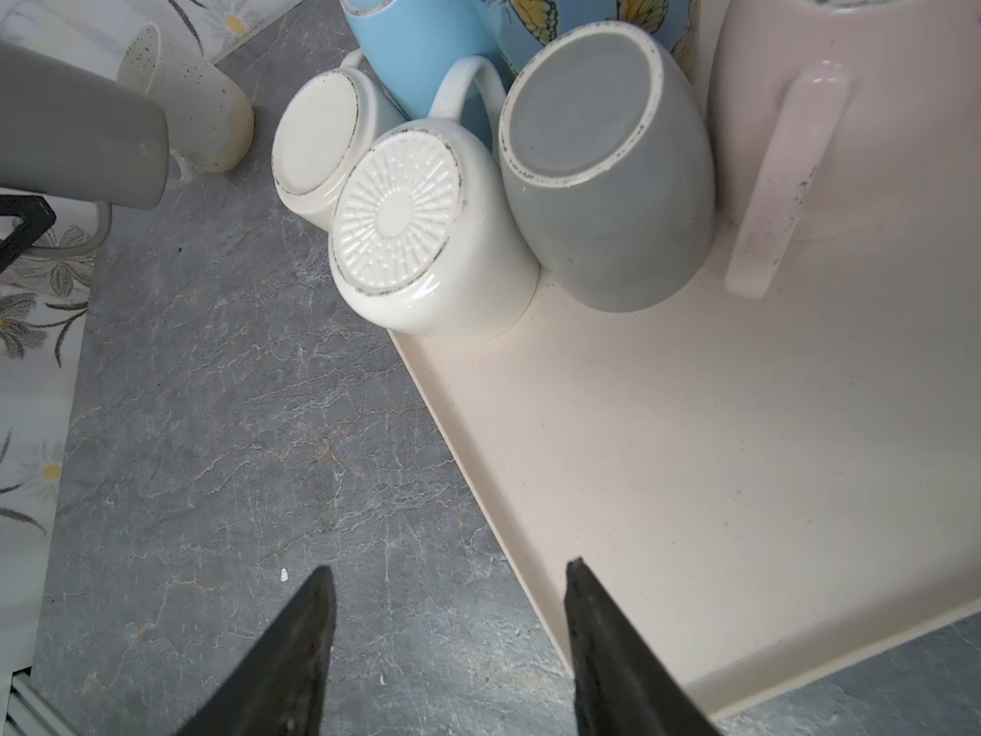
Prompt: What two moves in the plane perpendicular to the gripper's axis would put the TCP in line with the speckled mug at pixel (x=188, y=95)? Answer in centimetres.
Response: Left 22.2 cm and up 11.6 cm

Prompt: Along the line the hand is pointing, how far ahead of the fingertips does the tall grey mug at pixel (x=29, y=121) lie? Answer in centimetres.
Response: About 18.0 cm

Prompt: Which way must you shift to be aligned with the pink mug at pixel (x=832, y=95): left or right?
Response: Right

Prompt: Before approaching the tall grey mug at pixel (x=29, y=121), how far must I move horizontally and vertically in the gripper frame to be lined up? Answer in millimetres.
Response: Left 219 mm and up 94 mm

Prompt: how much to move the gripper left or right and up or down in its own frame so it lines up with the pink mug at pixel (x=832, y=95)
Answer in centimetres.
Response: Right 10.2 cm and up 9.7 cm

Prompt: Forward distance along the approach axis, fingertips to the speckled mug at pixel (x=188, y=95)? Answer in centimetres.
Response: About 34.6 cm

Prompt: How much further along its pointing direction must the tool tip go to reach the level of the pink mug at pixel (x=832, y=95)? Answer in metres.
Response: About 0.065 m

